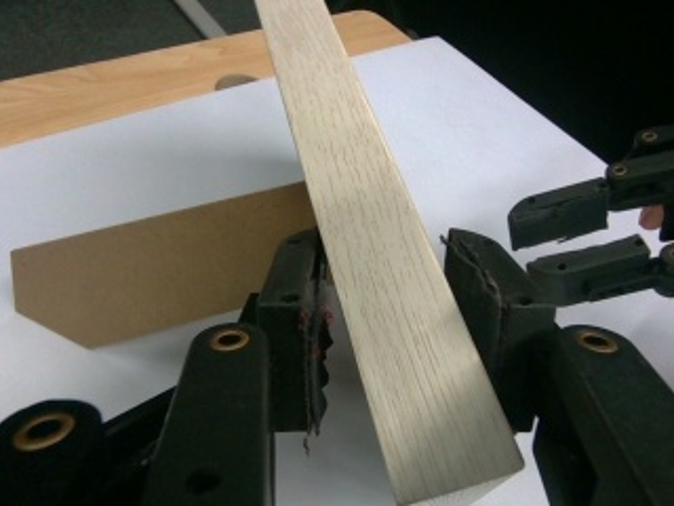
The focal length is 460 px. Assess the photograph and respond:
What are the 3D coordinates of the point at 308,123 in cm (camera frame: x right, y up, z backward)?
(-0.8, 3.5, -12.4)

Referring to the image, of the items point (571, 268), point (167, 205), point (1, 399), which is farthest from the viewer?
point (167, 205)

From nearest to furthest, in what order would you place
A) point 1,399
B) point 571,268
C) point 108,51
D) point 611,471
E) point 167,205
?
point 611,471 → point 571,268 → point 1,399 → point 167,205 → point 108,51

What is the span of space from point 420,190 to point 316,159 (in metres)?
0.27

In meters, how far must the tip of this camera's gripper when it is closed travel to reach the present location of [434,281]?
0.03

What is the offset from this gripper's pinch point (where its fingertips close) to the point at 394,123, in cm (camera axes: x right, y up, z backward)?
(4.2, 12.1, -30.8)

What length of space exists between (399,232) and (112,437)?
62 millimetres

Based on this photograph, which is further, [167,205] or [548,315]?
[167,205]

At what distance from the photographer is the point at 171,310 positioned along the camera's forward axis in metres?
0.25

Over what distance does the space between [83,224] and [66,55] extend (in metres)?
1.35

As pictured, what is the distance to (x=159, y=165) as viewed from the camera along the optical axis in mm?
332

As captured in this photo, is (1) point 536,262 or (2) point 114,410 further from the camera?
(2) point 114,410

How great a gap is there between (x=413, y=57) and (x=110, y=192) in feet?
1.14

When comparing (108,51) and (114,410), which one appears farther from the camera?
(108,51)

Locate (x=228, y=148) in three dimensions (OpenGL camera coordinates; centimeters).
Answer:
(-8.4, 8.1, -35.6)

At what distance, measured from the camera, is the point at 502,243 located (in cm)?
35.6

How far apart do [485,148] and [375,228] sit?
0.36 meters

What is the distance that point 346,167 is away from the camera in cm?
11.0

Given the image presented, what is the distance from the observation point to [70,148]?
0.32m

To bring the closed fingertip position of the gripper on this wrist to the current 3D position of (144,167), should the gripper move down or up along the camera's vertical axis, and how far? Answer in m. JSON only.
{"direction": "up", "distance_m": 0.063}

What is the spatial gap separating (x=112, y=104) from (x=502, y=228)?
13.36 inches

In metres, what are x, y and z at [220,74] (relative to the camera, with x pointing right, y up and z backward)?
(-0.112, 0.171, -0.440)

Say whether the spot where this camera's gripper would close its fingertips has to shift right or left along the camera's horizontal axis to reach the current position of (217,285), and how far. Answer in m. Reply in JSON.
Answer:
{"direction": "left", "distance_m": 0.077}

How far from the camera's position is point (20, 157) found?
0.31m

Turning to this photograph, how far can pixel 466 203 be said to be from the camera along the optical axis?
1.230 feet

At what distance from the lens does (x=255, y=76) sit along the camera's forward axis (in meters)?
0.45

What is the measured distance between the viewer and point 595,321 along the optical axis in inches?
12.88
